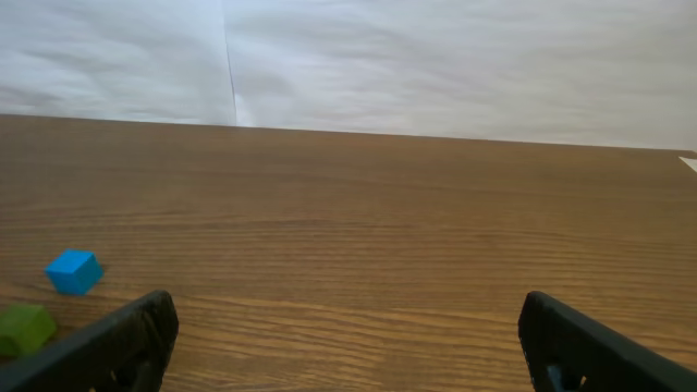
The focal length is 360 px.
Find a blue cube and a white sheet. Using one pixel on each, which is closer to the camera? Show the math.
Blue cube: at (74, 271), depth ~ 30.3 cm
White sheet: at (437, 65), depth ~ 56.7 cm
Comparison: 30.3 < 56.7
Answer: blue cube
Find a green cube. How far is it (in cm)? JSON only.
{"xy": [22, 326], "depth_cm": 25.2}
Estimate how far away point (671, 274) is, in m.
0.355
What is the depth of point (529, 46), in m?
0.540
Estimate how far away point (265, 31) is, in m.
0.555
